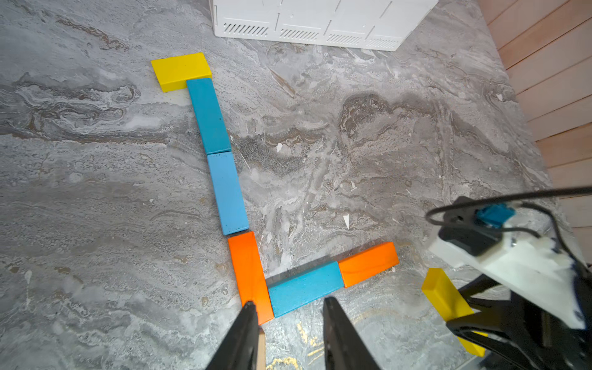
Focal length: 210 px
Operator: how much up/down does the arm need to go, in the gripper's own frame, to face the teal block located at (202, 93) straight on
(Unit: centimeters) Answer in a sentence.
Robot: For the arm to point straight at the teal block located at (202, 93), its up/down shift in the gripper's own frame is 7.2 cm up.
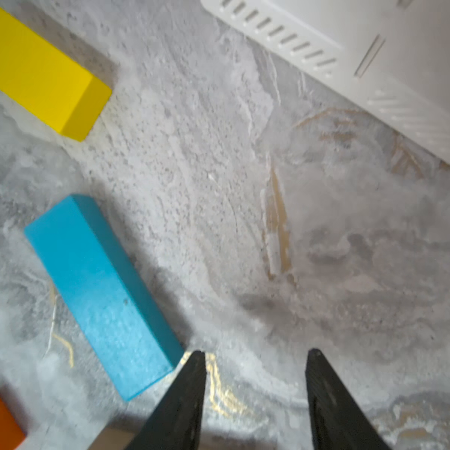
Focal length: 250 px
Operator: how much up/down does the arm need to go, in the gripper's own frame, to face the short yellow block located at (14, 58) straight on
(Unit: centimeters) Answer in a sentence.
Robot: For the arm to point straight at the short yellow block located at (14, 58), its up/down shift in the gripper's own frame is 9.9 cm up.
